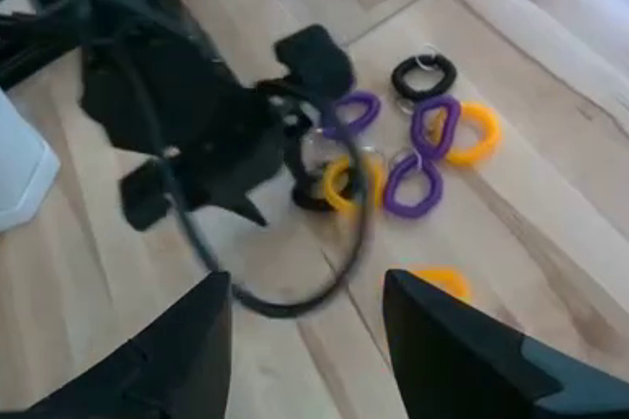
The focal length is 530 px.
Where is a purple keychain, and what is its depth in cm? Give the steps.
Position in the image: (431, 152)
Opposite edges: (424, 158), (442, 95)
Span in the image = √((442 − 424)² + (158 − 95)²) = 66 px
Real span ≈ 5.2 cm
Distance = focal length × real span ÷ span in the image = 530 × 5.2 ÷ 66 = 41.8 cm
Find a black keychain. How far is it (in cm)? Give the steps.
Position in the image: (421, 62)
Opposite edges: (394, 85), (454, 66)
Span in the image = √((454 − 394)² + (85 − 66)²) = 63 px
Real span ≈ 5.2 cm
Distance = focal length × real span ÷ span in the image = 530 × 5.2 ÷ 63 = 43.7 cm
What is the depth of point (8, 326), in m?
0.48
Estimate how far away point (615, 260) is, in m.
0.34
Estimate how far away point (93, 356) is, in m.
0.43
